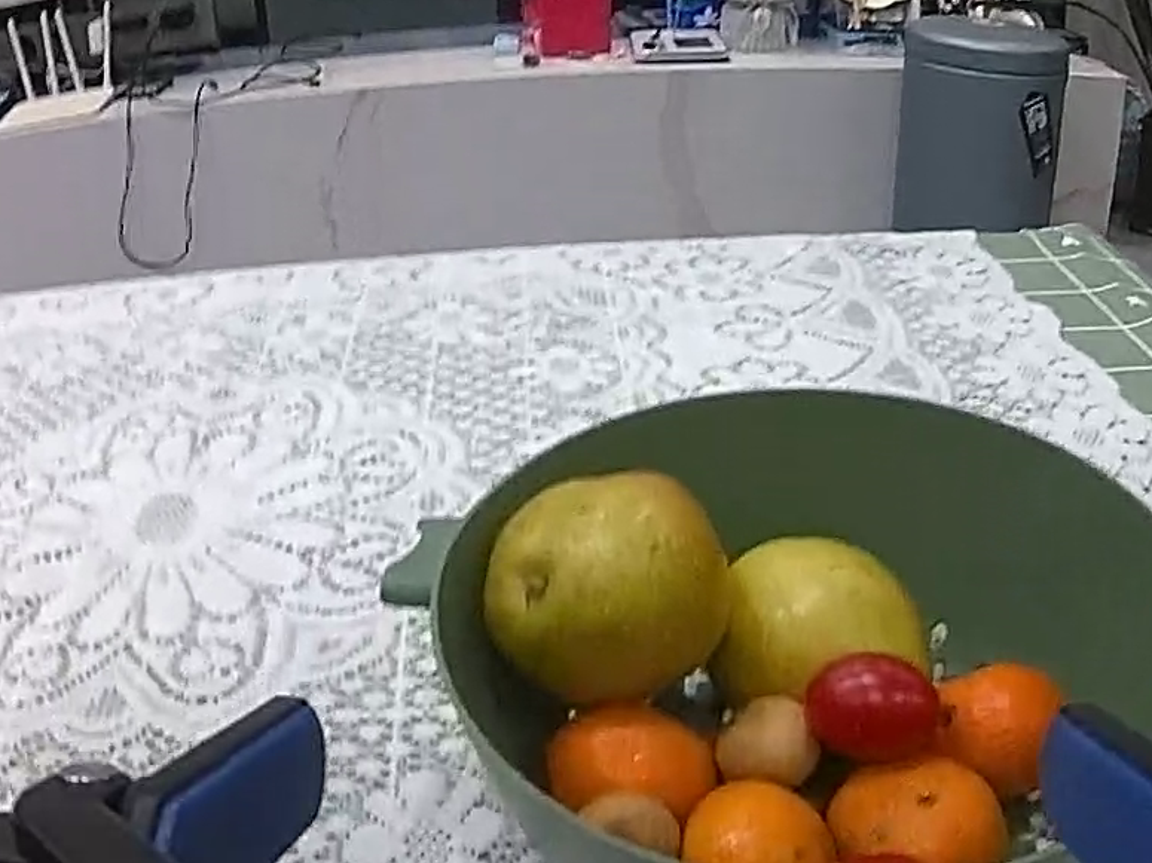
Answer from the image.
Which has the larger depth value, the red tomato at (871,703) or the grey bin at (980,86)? Between the grey bin at (980,86) and the red tomato at (871,703), the one that lies farther from the camera is the grey bin.
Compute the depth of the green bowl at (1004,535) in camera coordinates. The camera is separated from the green bowl at (1004,535) by 338 mm.
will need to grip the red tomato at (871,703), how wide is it The true width of the red tomato at (871,703) is 35 mm.
